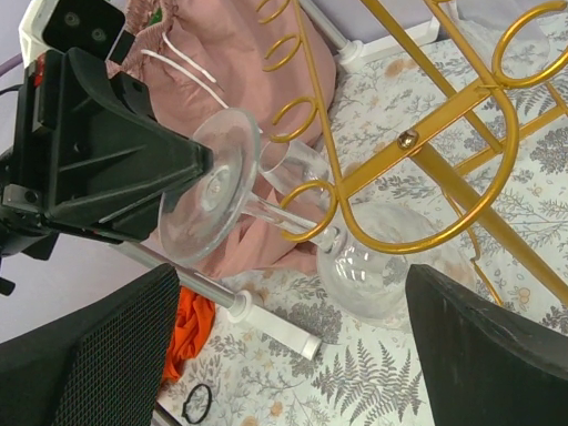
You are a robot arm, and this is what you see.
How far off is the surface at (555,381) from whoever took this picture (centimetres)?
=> 6.6 centimetres
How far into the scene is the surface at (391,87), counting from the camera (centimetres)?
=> 78.5 centimetres
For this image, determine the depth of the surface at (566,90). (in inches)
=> 21.5 inches
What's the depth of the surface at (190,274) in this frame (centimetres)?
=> 68.5 centimetres
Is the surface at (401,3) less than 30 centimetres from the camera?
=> nope
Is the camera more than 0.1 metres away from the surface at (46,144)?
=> yep
